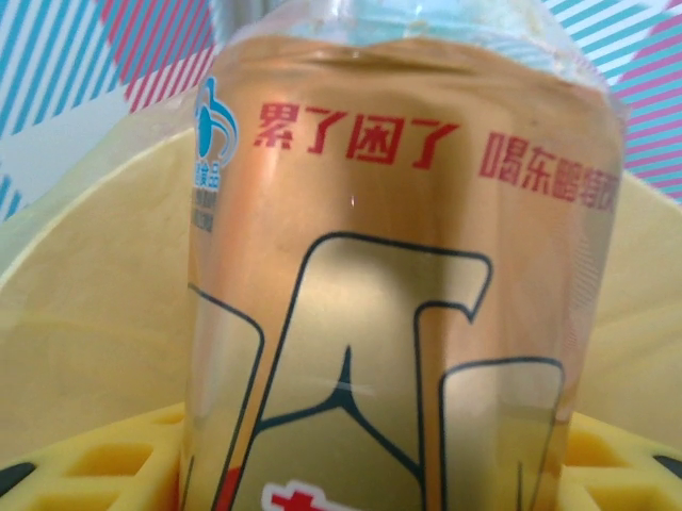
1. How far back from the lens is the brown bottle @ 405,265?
52mm
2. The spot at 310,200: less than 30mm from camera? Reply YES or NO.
NO
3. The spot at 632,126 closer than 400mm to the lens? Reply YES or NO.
YES
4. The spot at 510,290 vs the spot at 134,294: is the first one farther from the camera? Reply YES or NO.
NO
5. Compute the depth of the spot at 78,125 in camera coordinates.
260mm
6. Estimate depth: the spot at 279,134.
56mm
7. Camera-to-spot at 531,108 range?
52mm
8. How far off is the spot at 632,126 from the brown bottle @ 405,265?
260mm
